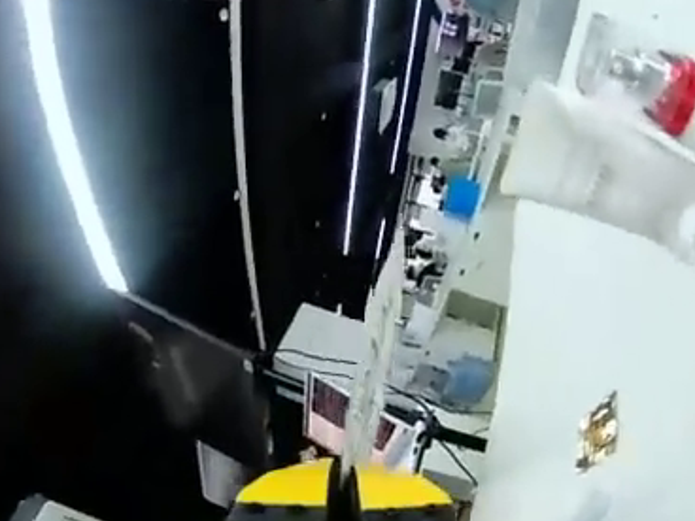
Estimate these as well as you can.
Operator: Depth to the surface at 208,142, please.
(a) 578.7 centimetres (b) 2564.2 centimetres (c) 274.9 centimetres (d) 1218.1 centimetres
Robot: (c) 274.9 centimetres
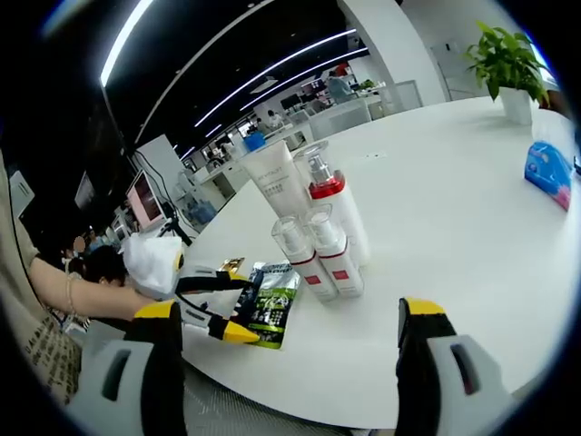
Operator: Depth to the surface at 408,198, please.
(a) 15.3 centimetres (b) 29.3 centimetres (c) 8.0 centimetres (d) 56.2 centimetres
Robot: (b) 29.3 centimetres
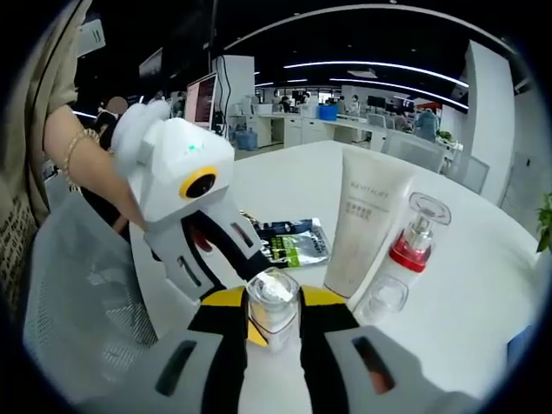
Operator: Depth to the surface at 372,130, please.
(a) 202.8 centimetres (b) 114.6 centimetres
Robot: (a) 202.8 centimetres
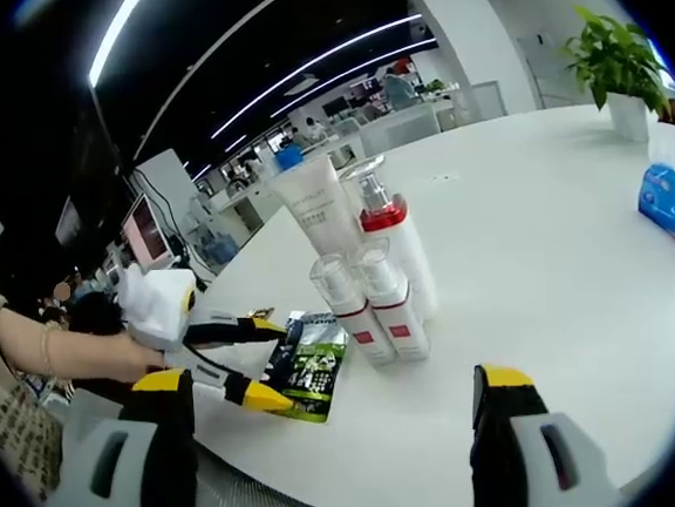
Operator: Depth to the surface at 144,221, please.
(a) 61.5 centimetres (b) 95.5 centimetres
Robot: (a) 61.5 centimetres
